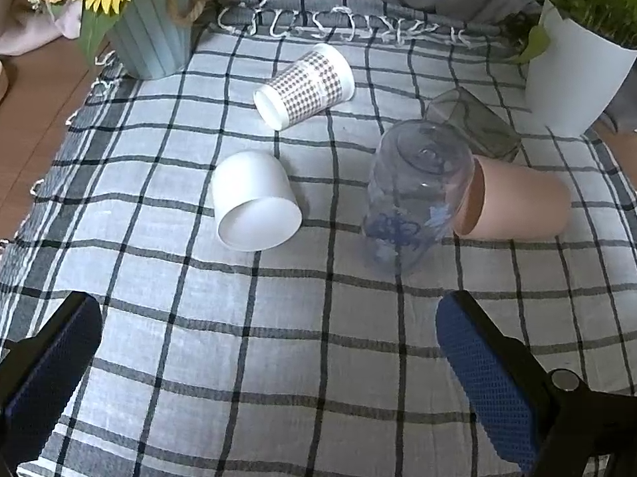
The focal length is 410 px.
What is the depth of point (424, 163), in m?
0.247
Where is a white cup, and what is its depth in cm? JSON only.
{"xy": [256, 211], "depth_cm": 31.6}
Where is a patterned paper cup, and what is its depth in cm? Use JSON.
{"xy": [319, 80], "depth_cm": 41.5}
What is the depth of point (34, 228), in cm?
35.8
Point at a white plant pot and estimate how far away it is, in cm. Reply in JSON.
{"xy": [574, 80], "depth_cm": 37.4}
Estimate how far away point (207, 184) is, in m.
0.393
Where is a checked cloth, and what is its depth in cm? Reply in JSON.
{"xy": [282, 391], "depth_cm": 26.4}
